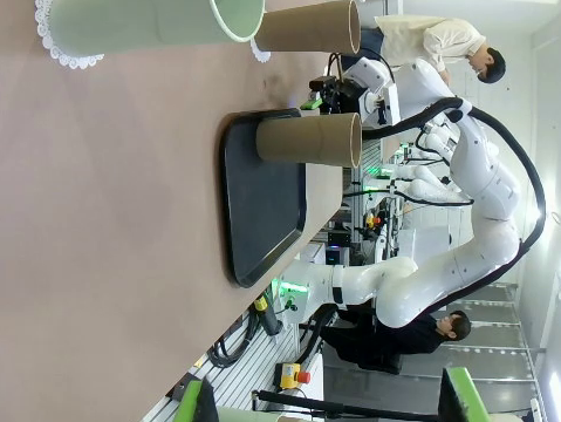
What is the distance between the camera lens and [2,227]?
264mm

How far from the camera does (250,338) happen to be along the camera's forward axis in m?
1.025

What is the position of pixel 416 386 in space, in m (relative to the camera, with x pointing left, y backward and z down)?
(-1.431, -4.077, 1.872)

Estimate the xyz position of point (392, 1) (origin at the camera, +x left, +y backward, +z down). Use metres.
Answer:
(-1.010, -3.498, -1.954)

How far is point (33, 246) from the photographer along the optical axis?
293 mm

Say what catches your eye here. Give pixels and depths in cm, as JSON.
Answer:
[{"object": "mint cup", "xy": [175, 0], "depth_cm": 23.2}]

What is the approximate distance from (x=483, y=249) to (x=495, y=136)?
15.336 feet

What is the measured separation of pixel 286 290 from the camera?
117.3 centimetres

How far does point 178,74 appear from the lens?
465 millimetres

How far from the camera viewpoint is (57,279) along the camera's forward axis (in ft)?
1.041

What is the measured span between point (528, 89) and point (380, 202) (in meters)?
3.208

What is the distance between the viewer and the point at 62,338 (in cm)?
31.9

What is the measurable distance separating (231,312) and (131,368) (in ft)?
0.762

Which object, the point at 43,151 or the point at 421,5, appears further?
the point at 421,5

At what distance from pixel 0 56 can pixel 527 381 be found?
4.941 m

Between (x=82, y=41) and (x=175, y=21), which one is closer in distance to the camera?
(x=175, y=21)

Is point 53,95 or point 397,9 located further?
point 397,9

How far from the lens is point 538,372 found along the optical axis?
3.792 m
